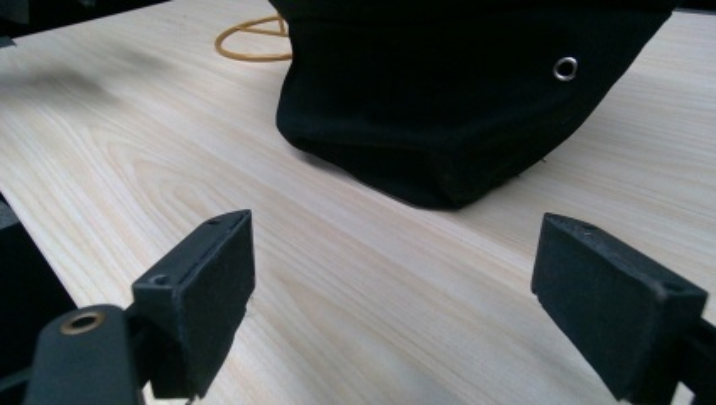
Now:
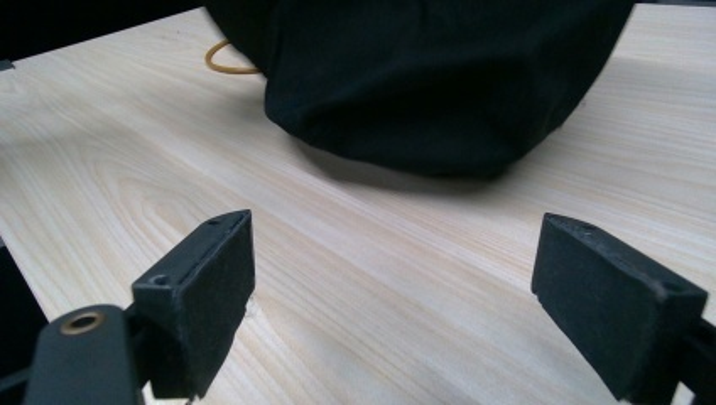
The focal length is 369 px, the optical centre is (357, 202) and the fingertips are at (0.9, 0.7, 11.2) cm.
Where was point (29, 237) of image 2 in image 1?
[46, 216]
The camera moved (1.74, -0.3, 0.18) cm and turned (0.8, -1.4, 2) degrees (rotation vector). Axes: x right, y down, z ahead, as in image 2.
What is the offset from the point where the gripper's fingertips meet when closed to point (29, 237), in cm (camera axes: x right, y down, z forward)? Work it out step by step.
Match in image 1: (46, 216)
Lens distortion: small
Without the rotation = (46, 216) rotated by (-0.8, 1.4, -2) degrees = (62, 231)
Shift in x = 62 - 29 = 33 px
Pixels from centre = 62 - 357 = -295 px
Depth = (focal length × move right - pixels from centre × move ahead) / shift = (369 × 1.74 - (-295) × 0.18) / 33 = (642.06 - (-53.1)) / 33 = 695.16 / 33 = 21.1 cm
Right of the camera ≈ -19.0 cm
Down from the camera ≈ 2.0 cm
Offset = (right, down, depth) - fingertips = (-19.0, 2.0, 21.1) - (0.9, 0.7, 11.2) = (-19.9, 1.3, 9.9) cm
If I closed now, would that point be between the fingertips? no
